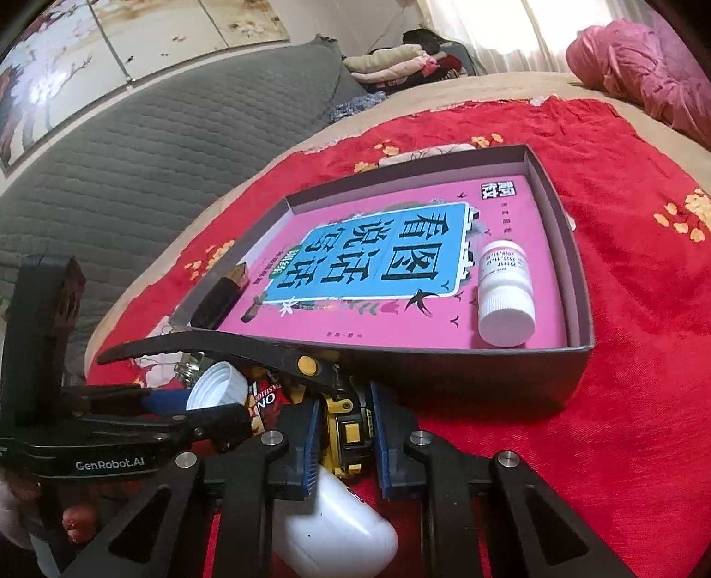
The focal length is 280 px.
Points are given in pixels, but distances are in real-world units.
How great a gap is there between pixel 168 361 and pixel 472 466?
268 mm

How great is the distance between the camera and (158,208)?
66.9 centimetres

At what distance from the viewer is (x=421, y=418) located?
0.381 ft

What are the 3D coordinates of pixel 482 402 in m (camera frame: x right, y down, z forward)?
(0.055, 0.048, 0.107)

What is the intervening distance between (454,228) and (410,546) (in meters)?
0.20

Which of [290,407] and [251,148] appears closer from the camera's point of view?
[290,407]

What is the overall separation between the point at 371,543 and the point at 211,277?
0.28 m

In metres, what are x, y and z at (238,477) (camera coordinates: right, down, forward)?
(-0.030, 0.047, 0.056)

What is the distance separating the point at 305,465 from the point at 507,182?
26.1 centimetres

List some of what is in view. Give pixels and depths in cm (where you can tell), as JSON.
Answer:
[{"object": "black strap", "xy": [207, 346], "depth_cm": 10.0}, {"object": "yellow-and-black watch", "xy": [343, 429], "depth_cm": 9.9}, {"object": "red blanket", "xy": [631, 362]}]

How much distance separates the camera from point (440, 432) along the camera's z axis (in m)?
0.11

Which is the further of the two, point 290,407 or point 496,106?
point 496,106

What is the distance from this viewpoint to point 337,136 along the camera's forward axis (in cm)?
76.1

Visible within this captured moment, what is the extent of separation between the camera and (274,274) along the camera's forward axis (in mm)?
265

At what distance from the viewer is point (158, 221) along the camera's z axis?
26.29 inches

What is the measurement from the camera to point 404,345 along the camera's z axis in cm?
14.1

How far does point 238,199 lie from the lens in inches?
23.48

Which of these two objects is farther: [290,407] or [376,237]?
[376,237]
